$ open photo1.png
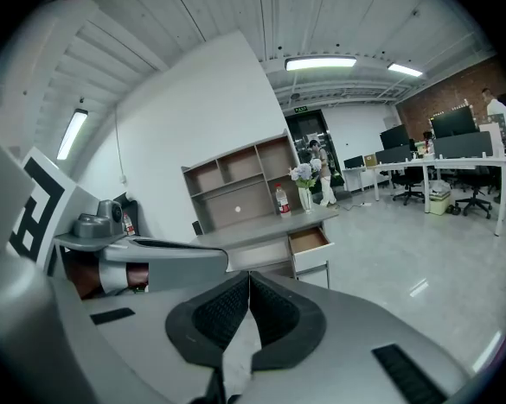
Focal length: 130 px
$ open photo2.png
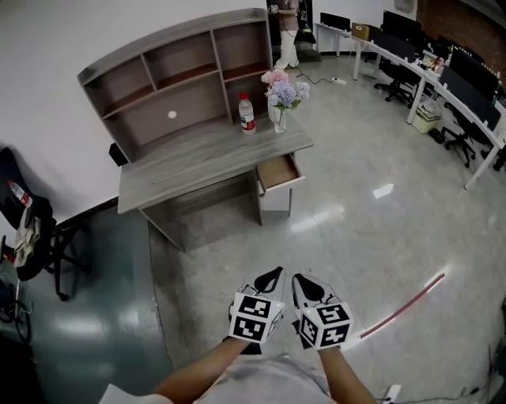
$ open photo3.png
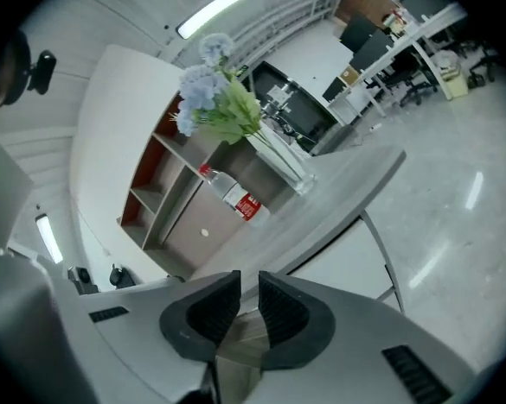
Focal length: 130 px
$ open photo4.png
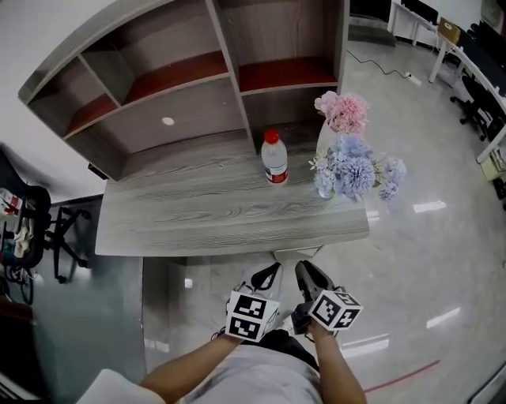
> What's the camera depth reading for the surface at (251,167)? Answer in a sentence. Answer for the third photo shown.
The surface at (251,167) sits about 55.3 cm away.
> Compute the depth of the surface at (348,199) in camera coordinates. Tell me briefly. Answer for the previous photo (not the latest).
13.5 cm, roughly.
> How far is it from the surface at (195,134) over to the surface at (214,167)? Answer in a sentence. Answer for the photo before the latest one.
That's roughly 18.7 cm.
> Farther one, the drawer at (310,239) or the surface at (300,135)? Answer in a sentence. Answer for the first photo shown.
The surface at (300,135) lies farther out.
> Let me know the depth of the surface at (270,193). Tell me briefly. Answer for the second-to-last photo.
57.2 cm from the camera.
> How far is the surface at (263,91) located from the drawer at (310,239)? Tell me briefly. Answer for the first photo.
Straight line: 122.4 cm.
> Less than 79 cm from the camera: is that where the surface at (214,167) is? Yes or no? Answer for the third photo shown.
yes
